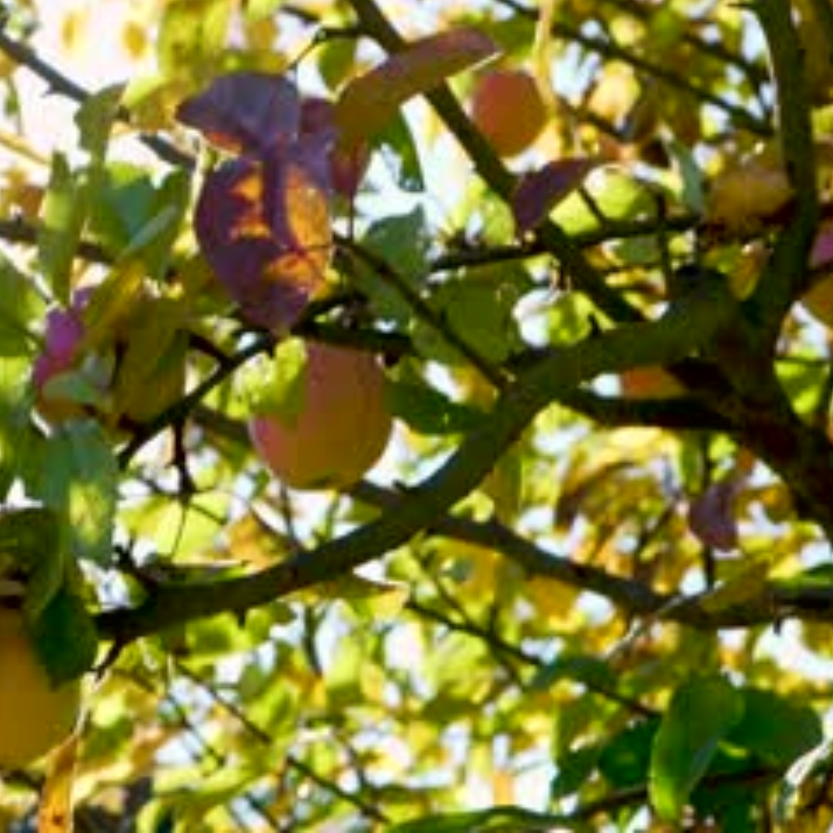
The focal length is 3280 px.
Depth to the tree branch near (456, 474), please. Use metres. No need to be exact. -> 1.2 m
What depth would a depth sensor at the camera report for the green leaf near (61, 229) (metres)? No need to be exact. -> 1.3 m
